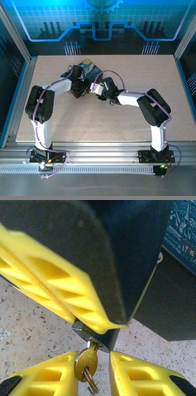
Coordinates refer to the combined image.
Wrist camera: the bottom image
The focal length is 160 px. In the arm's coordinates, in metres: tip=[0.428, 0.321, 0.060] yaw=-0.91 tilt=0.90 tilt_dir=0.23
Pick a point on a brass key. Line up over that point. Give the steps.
Brass key: pixel (86, 363)
Spot straight below the gripper: (94, 359)
Error right in the picture ≈ -0.009 m
Error up in the picture ≈ -0.002 m
Picture right, in the arm's axes = (cos(yaw), sin(yaw)) = (cos(-0.91), sin(-0.91)) = (0.614, -0.790)
Picture up, in the arm's axes = (-sin(yaw), cos(yaw)) = (0.790, 0.614)
Move = error right · picture right + error up · picture up = -0.009 · (0.614, -0.790) + (-0.002) · (0.790, 0.614) = (-0.007, 0.006) m
New position = tip + move = (0.428, 0.321) + (-0.007, 0.006) = (0.421, 0.327) m
Distance to move = √((-0.007)² + 0.006²) = 0.009 m
Lined up to begin with (within 0.02 m)? 0.009 < 0.02, so yes
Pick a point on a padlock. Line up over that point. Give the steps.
Padlock: pixel (97, 338)
Spot straight below the gripper: (94, 359)
Error right in the picture ≈ -0.006 m
Error up in the picture ≈ 0.011 m
Picture right, in the arm's axes = (cos(yaw), sin(yaw)) = (cos(-0.91), sin(-0.91)) = (0.614, -0.790)
Picture up, in the arm's axes = (-sin(yaw), cos(yaw)) = (0.790, 0.614)
Move = error right · picture right + error up · picture up = -0.006 · (0.614, -0.790) + 0.011 · (0.790, 0.614) = (0.005, 0.011) m
New position = tip + move = (0.428, 0.321) + (0.005, 0.011) = (0.433, 0.332) m
Distance to move = √(0.005² + 0.011²) = 0.012 m
Lined up to begin with (within 0.02 m)? 0.012 < 0.02, so yes
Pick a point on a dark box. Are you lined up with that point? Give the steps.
Dark box: pixel (193, 245)
Spot straight below the gripper: (94, 359)
Error right in the picture ≈ 0.052 m
Error up in the picture ≈ 0.070 m
Picture right, in the arm's axes = (cos(yaw), sin(yaw)) = (cos(-0.91), sin(-0.91)) = (0.614, -0.790)
Picture up, in the arm's axes = (-sin(yaw), cos(yaw)) = (0.790, 0.614)
Move = error right · picture right + error up · picture up = 0.052 · (0.614, -0.790) + 0.070 · (0.790, 0.614) = (0.087, 0.002) m
New position = tip + move = (0.428, 0.321) + (0.087, 0.002) = (0.515, 0.323) m
Distance to move = √(0.087² + 0.002²) = 0.087 m
Lined up (within 0.02 m)? 0.087 ≥ 0.02, so no
